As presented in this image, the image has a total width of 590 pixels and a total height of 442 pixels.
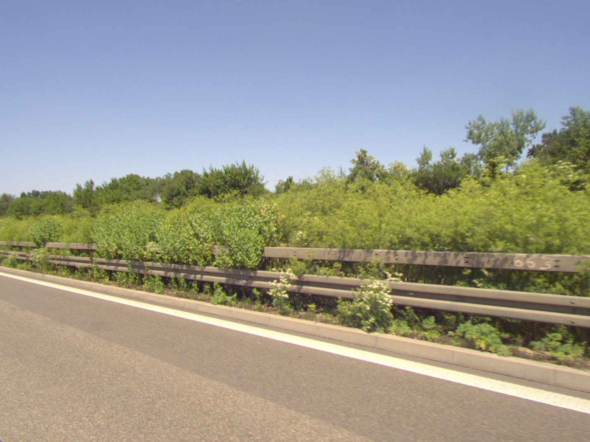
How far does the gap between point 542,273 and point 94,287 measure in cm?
1049

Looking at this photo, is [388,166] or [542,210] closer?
[542,210]

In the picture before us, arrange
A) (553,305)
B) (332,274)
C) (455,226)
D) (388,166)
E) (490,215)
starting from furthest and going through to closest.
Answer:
(388,166) > (332,274) > (455,226) > (490,215) > (553,305)

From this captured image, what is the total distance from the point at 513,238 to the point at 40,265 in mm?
15034

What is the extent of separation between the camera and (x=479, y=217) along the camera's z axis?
6.26 metres

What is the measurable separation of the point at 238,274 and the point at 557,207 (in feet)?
17.3

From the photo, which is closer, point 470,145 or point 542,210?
point 542,210

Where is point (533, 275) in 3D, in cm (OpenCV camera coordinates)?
(293, 65, 497)

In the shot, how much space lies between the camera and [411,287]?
5.45m

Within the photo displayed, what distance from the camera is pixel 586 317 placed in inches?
161

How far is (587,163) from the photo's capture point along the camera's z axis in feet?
87.8

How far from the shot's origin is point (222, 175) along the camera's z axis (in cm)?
5070

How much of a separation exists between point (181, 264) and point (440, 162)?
90.9 ft

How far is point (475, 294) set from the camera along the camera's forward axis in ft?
16.1

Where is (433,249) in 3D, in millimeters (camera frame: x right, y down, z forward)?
(1906, 381, 5593)

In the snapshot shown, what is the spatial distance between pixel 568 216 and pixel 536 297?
38.4 inches

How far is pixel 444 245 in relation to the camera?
18.0 feet

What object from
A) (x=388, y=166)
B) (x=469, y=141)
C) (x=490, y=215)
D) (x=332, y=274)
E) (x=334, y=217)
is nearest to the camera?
(x=490, y=215)

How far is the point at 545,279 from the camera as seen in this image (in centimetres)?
456

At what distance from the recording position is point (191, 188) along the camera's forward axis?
61753mm

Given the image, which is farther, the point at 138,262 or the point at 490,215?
the point at 138,262

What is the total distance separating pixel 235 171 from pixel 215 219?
4296 centimetres

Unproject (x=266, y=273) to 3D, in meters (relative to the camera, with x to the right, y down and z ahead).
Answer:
(-0.51, 0.91, 7.34)
